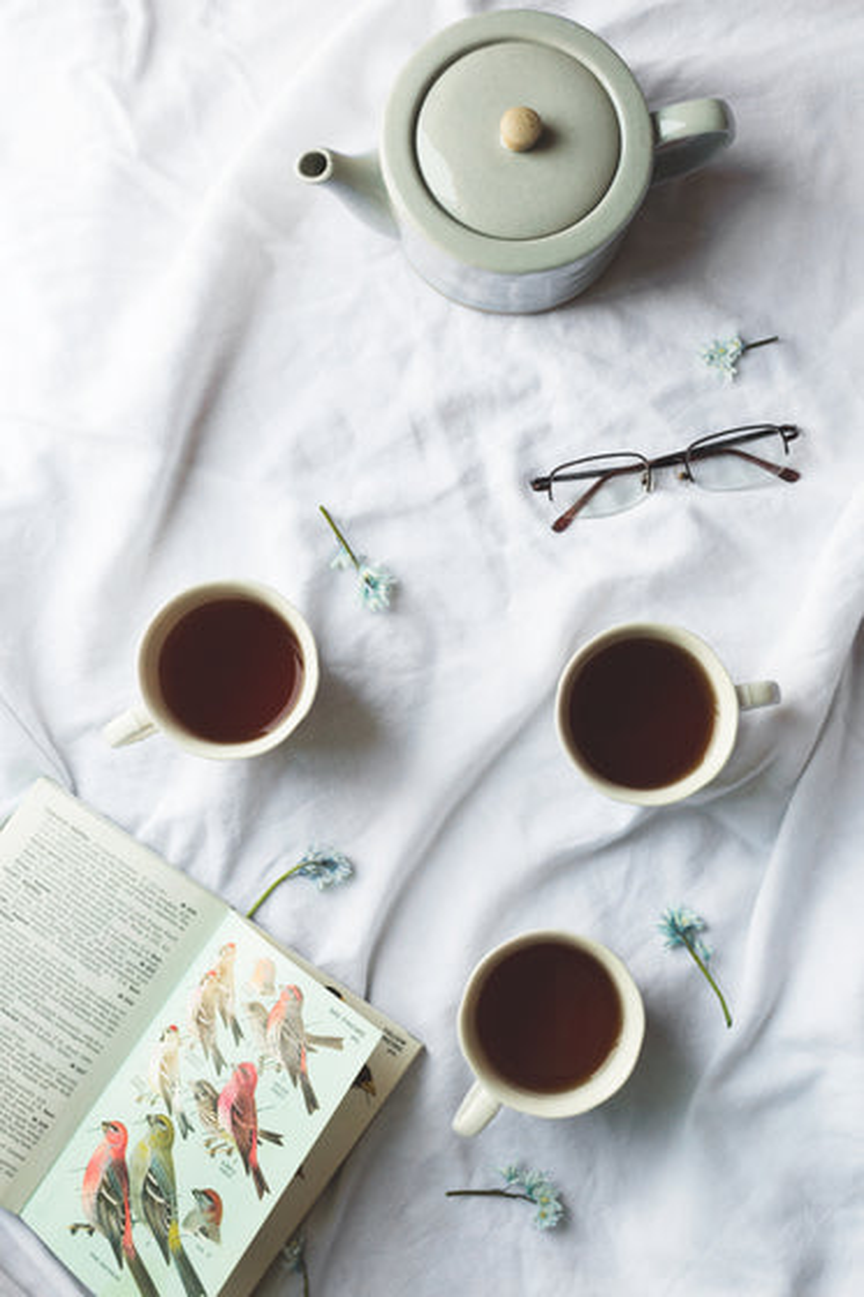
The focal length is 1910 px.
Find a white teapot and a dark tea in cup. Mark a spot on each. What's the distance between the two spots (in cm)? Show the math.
White teapot: at (515, 158), depth ≈ 91.8 cm
Dark tea in cup: at (652, 712), depth ≈ 97.2 cm
Difference in the image plane ≈ 27.7 cm
Depth difference = 97.2 − 91.8 = 5.4 cm
Straight-line distance = √(difference in the image plane² + depth difference²) = √(27.7² + 5.4²) = 28.2 cm
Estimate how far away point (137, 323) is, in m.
1.022
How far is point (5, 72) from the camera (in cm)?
103.6
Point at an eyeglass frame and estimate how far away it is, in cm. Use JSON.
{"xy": [668, 464], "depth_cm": 100.3}
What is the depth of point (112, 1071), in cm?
98.7
